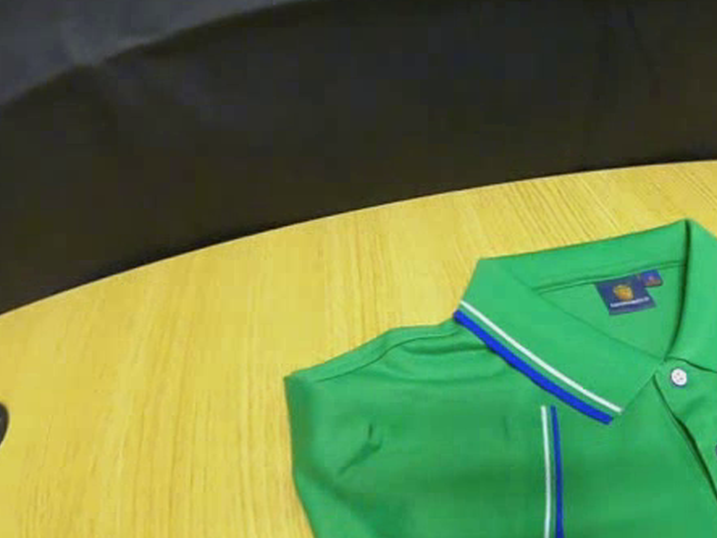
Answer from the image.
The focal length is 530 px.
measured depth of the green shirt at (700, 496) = 15.0 centimeters
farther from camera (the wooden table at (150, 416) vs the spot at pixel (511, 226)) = the spot at pixel (511, 226)
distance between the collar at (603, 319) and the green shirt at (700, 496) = 11.5 centimeters
